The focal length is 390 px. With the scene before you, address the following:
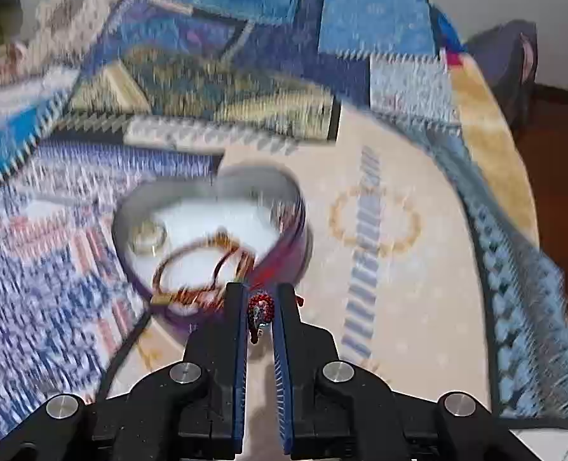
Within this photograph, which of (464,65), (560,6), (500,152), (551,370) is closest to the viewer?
(551,370)

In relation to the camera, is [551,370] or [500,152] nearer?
[551,370]

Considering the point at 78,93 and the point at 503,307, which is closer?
the point at 503,307

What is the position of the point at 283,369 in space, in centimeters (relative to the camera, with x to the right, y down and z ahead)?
(0.0, 3.1, 8.5)

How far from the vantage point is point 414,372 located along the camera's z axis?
6.05 inches

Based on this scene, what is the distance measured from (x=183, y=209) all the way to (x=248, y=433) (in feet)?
0.409

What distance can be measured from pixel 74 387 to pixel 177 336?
0.057 meters

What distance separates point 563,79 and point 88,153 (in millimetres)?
1841

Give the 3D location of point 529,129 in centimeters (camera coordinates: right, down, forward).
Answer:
(96.6, -36.6, 127.8)

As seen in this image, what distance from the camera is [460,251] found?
203mm

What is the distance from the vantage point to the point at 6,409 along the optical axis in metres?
0.144

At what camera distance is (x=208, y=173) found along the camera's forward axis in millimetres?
255

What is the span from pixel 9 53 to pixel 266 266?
110.9 cm

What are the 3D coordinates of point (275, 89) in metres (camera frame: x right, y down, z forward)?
(-0.006, -0.120, 0.322)

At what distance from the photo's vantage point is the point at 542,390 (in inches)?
5.78

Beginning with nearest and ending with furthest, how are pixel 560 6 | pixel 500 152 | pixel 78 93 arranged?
pixel 78 93 → pixel 500 152 → pixel 560 6

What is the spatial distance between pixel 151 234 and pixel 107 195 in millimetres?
78

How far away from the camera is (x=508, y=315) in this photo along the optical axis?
0.174 metres

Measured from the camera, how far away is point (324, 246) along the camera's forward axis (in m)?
0.209

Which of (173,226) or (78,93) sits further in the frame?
(78,93)

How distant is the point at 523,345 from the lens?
16.4cm

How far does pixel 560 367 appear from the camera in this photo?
0.158 m

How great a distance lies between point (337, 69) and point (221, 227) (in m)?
0.420
